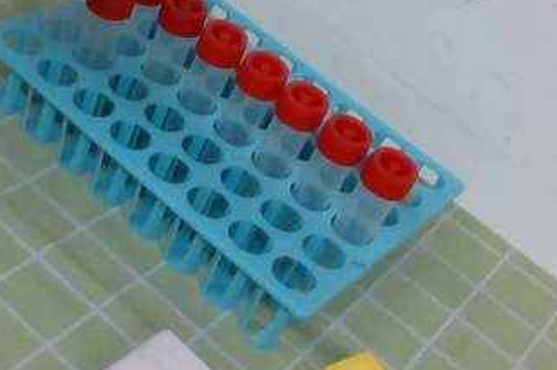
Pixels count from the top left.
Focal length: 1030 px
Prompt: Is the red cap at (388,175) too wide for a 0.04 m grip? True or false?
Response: false

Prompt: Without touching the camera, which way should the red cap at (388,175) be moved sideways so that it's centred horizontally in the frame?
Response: left

